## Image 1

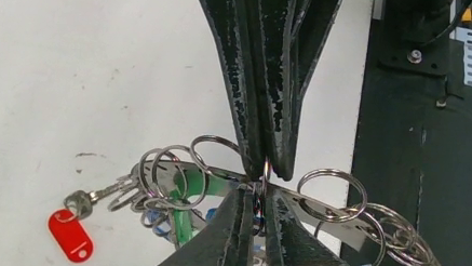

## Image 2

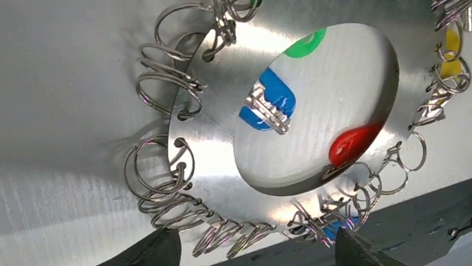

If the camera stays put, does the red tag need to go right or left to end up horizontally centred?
left
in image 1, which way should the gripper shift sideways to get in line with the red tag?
left
